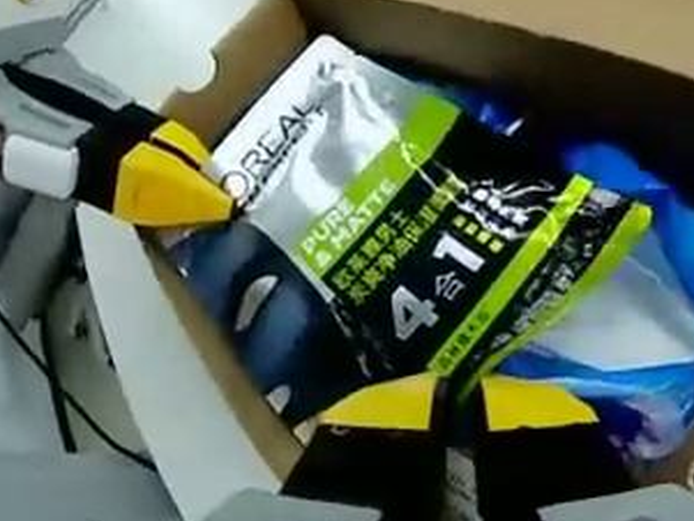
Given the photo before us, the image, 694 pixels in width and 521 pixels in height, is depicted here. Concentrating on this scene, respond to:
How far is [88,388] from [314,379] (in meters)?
1.914

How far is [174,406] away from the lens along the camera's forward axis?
11.35 inches

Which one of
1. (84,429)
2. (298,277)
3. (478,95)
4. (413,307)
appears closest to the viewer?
(413,307)

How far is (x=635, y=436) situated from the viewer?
0.107 m

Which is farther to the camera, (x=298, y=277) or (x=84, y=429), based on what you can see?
(x=84, y=429)

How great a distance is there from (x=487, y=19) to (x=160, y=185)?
136 mm

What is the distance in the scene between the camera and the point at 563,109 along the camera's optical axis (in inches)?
6.16

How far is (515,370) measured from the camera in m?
0.127

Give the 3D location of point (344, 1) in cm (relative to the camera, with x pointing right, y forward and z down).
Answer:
(-0.6, 22.1, -12.9)

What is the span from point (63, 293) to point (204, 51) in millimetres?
1835

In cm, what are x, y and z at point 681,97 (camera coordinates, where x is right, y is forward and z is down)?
(9.3, 10.7, -4.3)

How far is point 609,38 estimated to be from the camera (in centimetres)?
12.6

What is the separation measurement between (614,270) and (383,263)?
0.232 feet

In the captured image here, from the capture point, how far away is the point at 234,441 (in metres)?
0.253

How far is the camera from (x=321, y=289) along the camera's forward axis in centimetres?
16.1

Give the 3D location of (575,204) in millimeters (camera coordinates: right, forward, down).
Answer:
(65, 128, -15)

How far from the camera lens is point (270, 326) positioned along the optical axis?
167 mm

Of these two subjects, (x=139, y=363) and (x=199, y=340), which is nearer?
(x=199, y=340)

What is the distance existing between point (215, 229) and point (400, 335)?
0.092m

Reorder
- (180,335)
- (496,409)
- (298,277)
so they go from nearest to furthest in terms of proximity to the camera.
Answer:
(496,409) → (298,277) → (180,335)

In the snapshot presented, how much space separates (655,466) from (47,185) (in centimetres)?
22.0

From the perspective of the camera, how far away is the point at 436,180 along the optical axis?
15.2 centimetres
